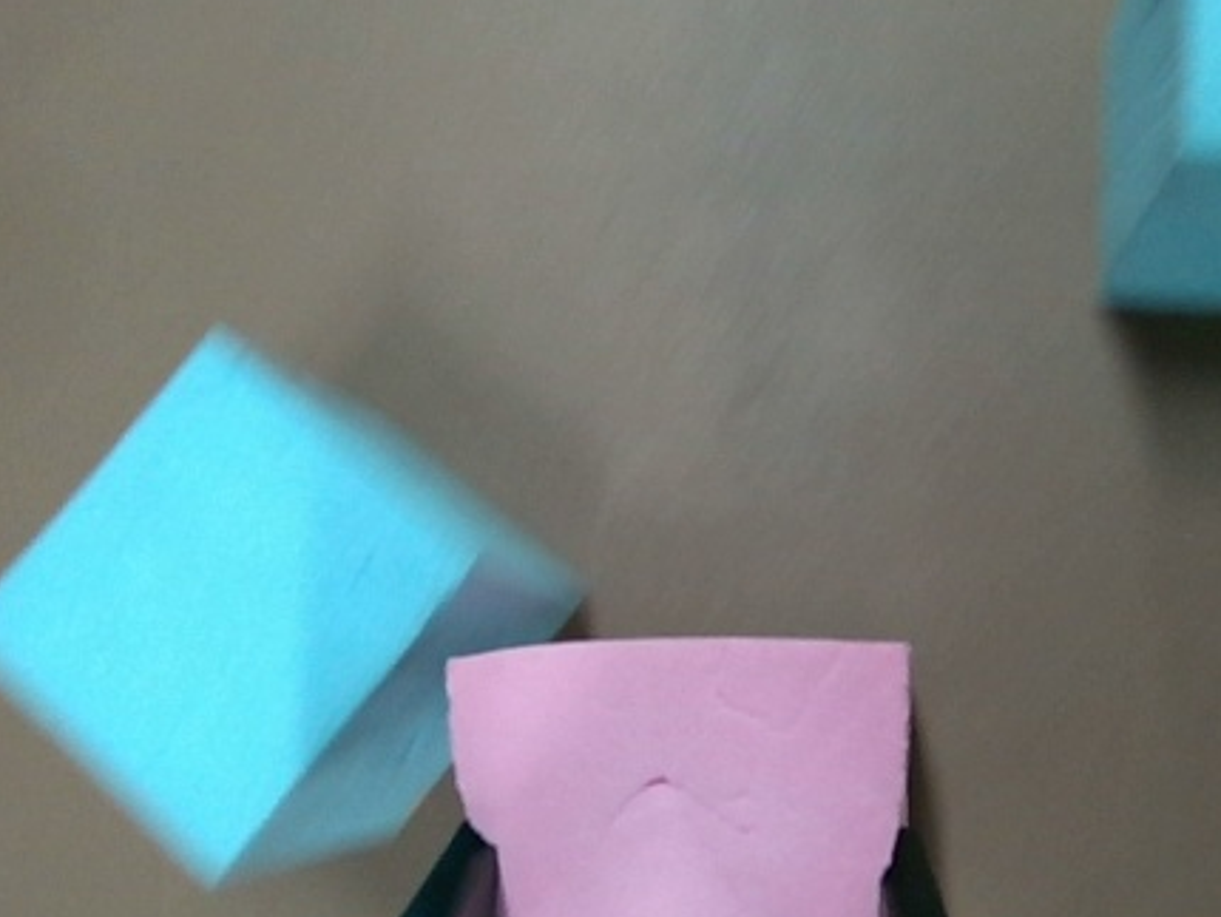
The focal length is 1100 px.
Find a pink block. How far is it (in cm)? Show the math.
Position in the image: (688, 802)
Edge pixels: (501, 887), (878, 887)
Size in pixels = 878 − 501 = 377 px
Real size ≈ 5.0 cm
Depth = focal length × real size / size in pixels = 1100 × 5.0 / 377 = 14.6 cm
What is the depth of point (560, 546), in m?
0.22
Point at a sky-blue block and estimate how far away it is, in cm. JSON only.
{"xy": [234, 623], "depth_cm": 16.3}
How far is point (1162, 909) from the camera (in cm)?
19.9
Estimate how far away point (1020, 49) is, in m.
0.23
